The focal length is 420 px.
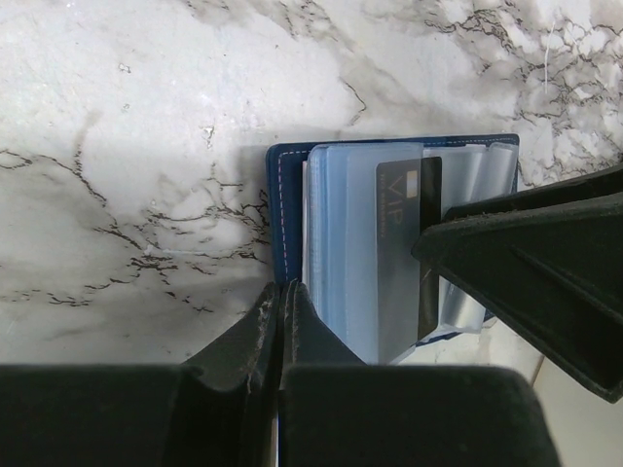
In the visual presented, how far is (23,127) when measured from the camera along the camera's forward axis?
113mm

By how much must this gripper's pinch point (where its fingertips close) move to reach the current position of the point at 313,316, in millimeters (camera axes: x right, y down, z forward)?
(9, 1, -41)

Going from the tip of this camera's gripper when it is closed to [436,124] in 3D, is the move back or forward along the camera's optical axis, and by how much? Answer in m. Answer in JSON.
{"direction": "forward", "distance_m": 0.052}

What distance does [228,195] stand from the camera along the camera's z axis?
14.8 cm

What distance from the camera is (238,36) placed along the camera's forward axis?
141mm

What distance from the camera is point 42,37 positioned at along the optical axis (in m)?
0.112

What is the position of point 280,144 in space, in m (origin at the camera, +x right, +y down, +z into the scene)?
(-0.011, -0.031, 0.147)

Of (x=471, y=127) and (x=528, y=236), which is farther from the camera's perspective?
(x=471, y=127)

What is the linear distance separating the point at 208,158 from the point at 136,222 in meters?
0.032

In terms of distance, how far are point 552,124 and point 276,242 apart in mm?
203

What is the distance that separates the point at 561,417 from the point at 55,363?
293 millimetres

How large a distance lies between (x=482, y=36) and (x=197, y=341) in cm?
19.4

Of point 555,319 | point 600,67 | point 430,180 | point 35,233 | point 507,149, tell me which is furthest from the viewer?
point 600,67

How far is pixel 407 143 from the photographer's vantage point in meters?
0.173

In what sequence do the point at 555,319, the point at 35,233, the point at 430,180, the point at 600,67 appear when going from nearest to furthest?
the point at 35,233, the point at 555,319, the point at 430,180, the point at 600,67

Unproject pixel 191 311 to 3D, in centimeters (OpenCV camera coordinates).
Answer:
(-4.2, 2.7, 14.7)

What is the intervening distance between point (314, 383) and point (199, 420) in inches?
0.52

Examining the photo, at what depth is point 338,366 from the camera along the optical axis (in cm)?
3.4

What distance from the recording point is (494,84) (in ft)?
0.719

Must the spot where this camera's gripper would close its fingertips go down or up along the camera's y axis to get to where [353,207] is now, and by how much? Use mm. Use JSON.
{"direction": "up", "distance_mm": 30}

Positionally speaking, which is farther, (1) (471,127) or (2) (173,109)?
(1) (471,127)

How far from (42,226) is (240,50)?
0.083 m

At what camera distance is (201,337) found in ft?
0.495

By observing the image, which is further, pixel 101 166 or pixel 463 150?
pixel 463 150

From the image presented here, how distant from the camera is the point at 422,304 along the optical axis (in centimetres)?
19.3

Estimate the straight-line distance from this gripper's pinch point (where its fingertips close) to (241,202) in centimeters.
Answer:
3.5

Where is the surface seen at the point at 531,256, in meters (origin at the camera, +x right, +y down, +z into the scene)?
(0.076, 0.008, 0.146)
